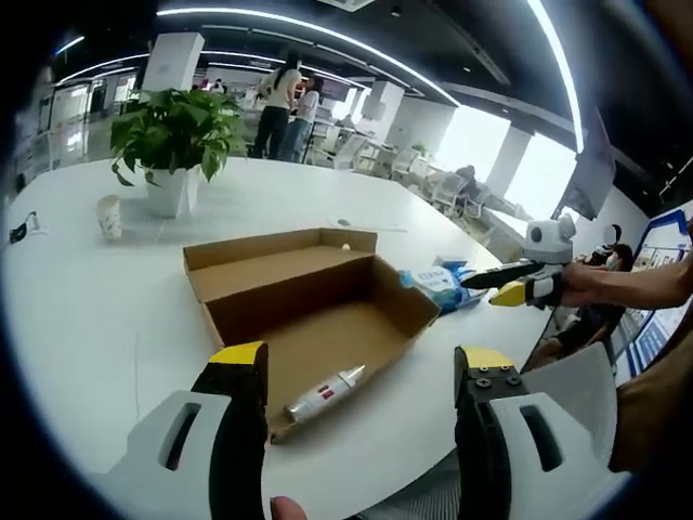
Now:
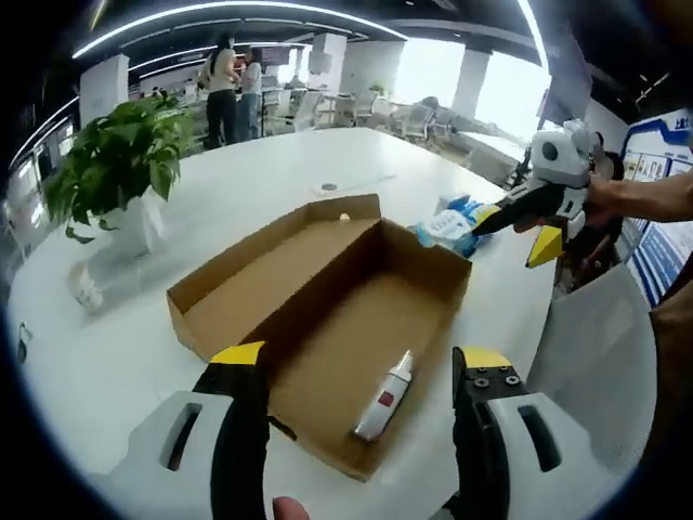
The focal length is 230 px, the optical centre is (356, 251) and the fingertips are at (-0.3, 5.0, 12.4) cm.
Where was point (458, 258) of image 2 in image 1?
[429, 301]
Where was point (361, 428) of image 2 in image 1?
[295, 409]
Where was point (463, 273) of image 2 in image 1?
[430, 316]
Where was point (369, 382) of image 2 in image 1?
[318, 376]
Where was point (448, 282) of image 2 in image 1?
[415, 321]
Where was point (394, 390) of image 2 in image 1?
[336, 389]
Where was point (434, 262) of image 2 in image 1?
[408, 301]
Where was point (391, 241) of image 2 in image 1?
[377, 275]
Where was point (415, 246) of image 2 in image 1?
[395, 284]
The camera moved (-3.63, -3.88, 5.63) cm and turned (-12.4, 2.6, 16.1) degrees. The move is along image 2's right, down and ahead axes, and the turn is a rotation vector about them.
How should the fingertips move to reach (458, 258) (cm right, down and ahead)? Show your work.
Same point in image 1: (429, 301)
Lens distortion: too large to triangulate
Depth by eye ≈ 29.9 cm
Right of the camera ≈ 14.3 cm
Down from the camera ≈ 0.9 cm
From the fingertips = (right, down, depth) − fingertips = (14.3, 0.9, 29.9) − (-0.3, 5.0, 12.4) = (14.6, -4.1, 17.5) cm
Would the fingertips close on that exact spot? no
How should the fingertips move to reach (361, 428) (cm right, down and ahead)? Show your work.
Same point in image 1: (295, 409)
Lens distortion: too large to triangulate
Depth by eye ≈ 17.9 cm
Right of the camera ≈ 0.5 cm
Down from the camera ≈ 17.7 cm
From the fingertips = (right, down, depth) − fingertips = (0.5, 17.7, 17.9) − (-0.3, 5.0, 12.4) = (0.8, 12.7, 5.5) cm
Would the fingertips close on that exact spot? no
